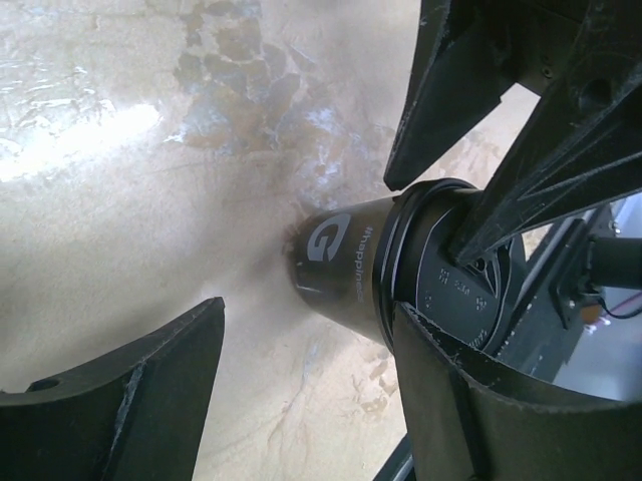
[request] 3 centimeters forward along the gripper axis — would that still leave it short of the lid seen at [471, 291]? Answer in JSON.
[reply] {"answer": false}
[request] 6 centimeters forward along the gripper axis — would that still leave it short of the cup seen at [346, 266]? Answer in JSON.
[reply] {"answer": false}
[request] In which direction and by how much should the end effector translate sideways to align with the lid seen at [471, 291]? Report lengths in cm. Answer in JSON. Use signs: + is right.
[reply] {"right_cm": 7.1}
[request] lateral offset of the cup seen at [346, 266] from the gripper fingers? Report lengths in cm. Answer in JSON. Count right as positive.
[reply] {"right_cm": 1.7}
